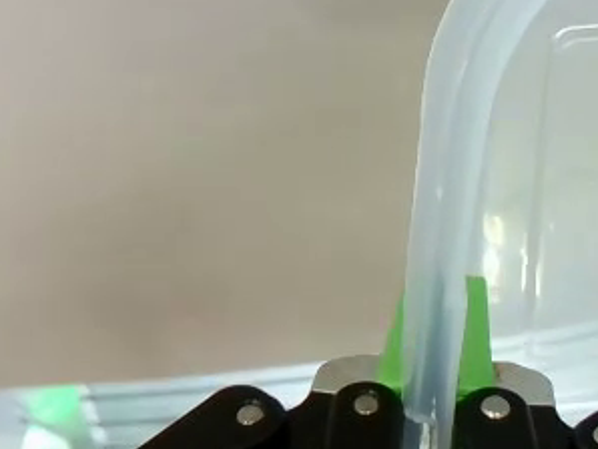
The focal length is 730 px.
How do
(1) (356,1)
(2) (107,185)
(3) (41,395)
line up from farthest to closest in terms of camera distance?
(3) (41,395), (2) (107,185), (1) (356,1)

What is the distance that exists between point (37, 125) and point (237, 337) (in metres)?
0.169

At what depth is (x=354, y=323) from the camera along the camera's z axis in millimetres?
429

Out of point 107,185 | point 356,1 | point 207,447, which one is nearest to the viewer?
point 207,447

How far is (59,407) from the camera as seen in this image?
629 mm

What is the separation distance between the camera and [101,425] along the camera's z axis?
636mm

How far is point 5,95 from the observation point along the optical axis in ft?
1.220

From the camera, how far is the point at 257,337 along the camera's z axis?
1.417 feet

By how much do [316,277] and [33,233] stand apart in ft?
0.544

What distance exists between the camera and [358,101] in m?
0.372

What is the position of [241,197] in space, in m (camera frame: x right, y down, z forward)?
(-0.031, -0.014, 0.395)

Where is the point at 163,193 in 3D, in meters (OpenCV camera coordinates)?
(-0.074, -0.016, 0.394)

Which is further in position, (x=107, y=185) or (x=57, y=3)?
(x=107, y=185)

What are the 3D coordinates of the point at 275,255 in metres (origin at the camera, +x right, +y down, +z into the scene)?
(-0.013, 0.018, 0.409)

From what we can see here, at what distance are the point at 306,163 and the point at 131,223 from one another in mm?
104

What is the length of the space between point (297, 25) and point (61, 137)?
14.2cm

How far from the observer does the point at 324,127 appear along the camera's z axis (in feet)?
1.241

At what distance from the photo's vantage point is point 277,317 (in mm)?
427

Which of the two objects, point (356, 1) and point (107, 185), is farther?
point (107, 185)

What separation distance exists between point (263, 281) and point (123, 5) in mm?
171

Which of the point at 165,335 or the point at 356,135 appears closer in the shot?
the point at 356,135

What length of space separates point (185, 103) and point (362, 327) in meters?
0.167

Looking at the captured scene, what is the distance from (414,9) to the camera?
352 mm
